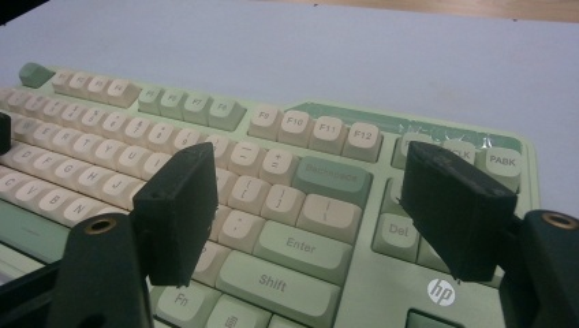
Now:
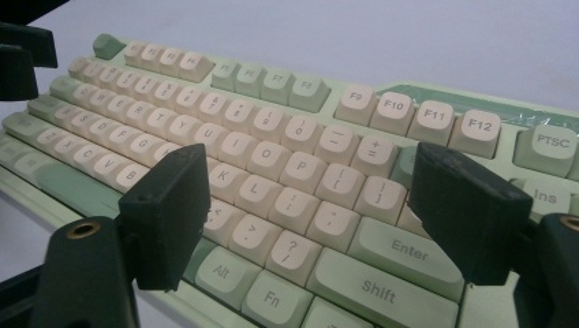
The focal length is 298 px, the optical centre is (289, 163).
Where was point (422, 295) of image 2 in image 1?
[308, 282]
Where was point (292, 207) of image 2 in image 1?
hidden
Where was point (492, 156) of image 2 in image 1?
[375, 160]
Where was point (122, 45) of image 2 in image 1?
[50, 74]
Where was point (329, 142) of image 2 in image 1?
[239, 157]
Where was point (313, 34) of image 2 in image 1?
[243, 57]
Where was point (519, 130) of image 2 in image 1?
[397, 137]
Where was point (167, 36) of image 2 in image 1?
[103, 61]
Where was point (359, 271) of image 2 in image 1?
[258, 267]
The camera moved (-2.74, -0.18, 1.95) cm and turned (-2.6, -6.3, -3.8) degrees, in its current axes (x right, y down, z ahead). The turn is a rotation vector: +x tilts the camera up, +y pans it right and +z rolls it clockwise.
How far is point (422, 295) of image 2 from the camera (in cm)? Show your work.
Match in image 1: (308, 282)
Lens distortion: small
With the camera's turn undone = (308, 282) rotated by (2.6, 6.3, 3.8) degrees = (333, 270)
Parallax in x = 333 - 422 = -89 px
Pixels from centre = 333 - 289 = 44 px
Depth = (focal length * move right - pixels from centre * move ahead) / parallax = (298 * (-2.74) - 44 * 1.95) / (-89) = (-816.52 - 85.8) / (-89) = -902.32 / (-89) = 10.1 cm
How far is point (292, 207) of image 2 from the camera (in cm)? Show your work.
Match in image 1: hidden, so can't triangulate
Depth by eye ≈ 12.7 cm
